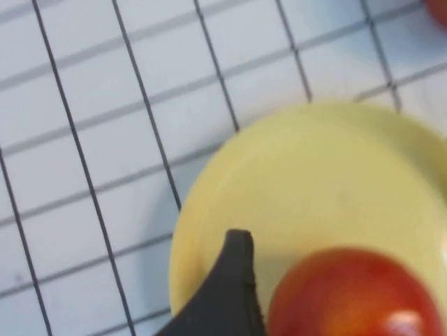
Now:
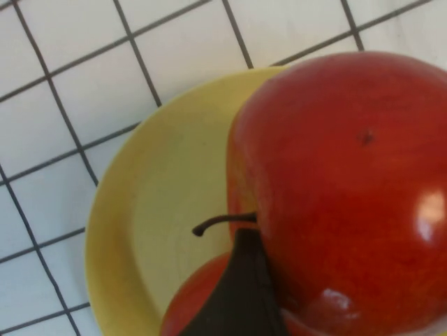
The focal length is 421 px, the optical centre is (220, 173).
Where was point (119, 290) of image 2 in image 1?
[188, 294]
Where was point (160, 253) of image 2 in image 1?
hidden
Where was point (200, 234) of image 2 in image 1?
hidden
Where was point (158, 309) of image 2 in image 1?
hidden
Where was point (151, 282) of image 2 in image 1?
hidden
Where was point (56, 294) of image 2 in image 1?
[117, 305]
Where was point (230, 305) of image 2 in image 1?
on the gripper
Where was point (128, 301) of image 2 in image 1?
hidden
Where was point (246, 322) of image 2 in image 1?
on the gripper
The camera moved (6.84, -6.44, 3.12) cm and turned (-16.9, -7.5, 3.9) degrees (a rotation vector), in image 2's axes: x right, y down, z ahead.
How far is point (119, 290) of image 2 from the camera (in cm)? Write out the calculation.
In image 1: (188, 294)
Lens distortion: small
Without the rotation = (188, 294) rotated by (16.9, 7.5, -3.9) degrees = (248, 167)
Disparity in x = 248 - 119 = 129 px
Pixels from centre = 248 - 220 = 28 px
Depth = (focal length * move right - pixels from centre * move ahead) / disparity = (421 * 6.84 - 28 * 3.12) / 129 = (2879.64 - 87.36) / 129 = 2792.28 / 129 = 21.6 cm
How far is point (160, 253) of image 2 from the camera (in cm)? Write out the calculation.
In image 1: hidden, so can't triangulate
Depth ≈ 22.0 cm
